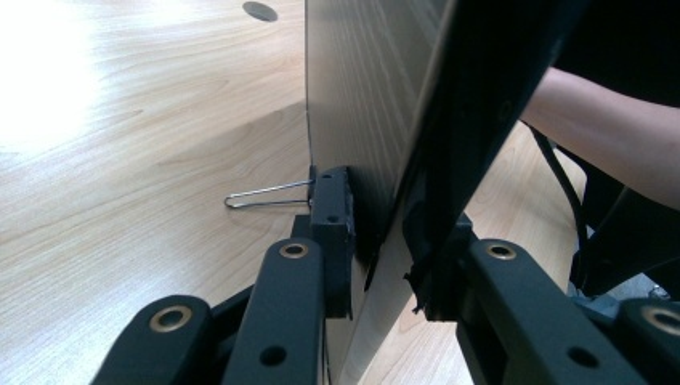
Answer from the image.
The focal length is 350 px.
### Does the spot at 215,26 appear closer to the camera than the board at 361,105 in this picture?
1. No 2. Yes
1.

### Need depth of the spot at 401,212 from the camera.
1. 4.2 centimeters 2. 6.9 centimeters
2.

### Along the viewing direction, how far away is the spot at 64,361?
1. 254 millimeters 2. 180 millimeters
2.

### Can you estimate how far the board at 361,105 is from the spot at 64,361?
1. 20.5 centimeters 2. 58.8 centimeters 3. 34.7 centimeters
1.

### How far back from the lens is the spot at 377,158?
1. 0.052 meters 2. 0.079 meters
2.

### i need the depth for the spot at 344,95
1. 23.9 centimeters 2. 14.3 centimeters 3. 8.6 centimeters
2.

